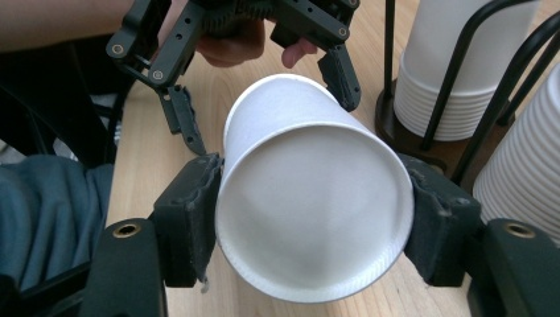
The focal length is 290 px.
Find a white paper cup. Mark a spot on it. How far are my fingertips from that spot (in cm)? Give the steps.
Where the fingertips would meet: pixel (301, 180), depth ≈ 11.2 cm
White paper cup: pixel (316, 208), depth ≈ 7.8 cm
Forward = object depth − fingertip depth = 7.8 − 11.2 = -3.4 cm
Right of the fingertips ≈ 0.1 cm
Down from the fingertips ≈ 0.5 cm
Distance = √(forward² + right² + down²) = √((-3.4)² + 0.1² + 0.5²) = 3.4 cm
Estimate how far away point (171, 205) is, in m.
0.068
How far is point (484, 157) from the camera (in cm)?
21.2
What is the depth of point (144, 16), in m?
0.169
